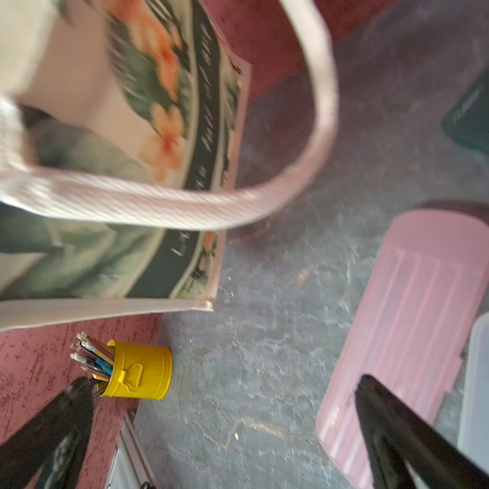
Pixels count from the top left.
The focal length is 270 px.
Seen from the camera, the pink translucent ribbed pencil case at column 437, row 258 lies at a depth of 8.8 inches.
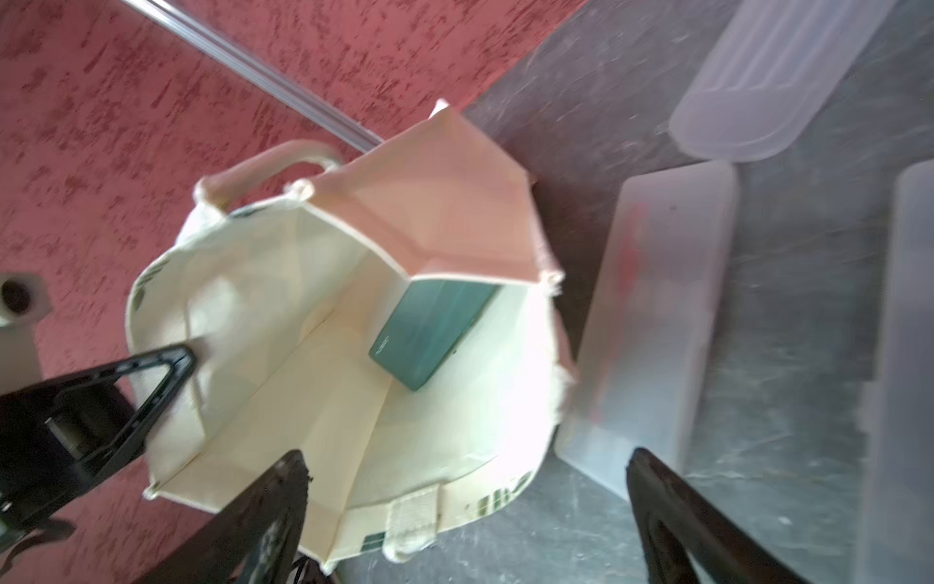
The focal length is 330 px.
Seen from the camera, the dark green case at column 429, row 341 lies at a depth of 13.6 inches.
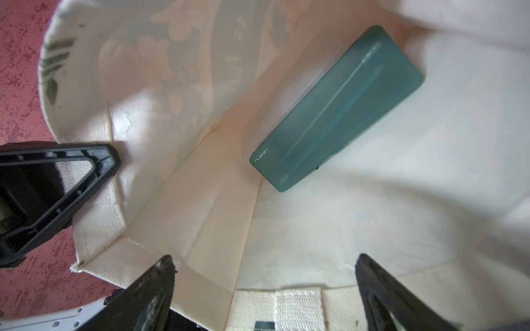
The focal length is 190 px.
Seen from the camera, the bag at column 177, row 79 lies at a depth of 5.9 inches.
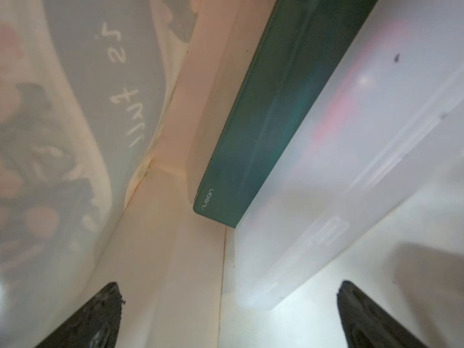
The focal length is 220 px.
Seen from the camera, the dark green case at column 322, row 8 lies at a depth of 4.8 inches.
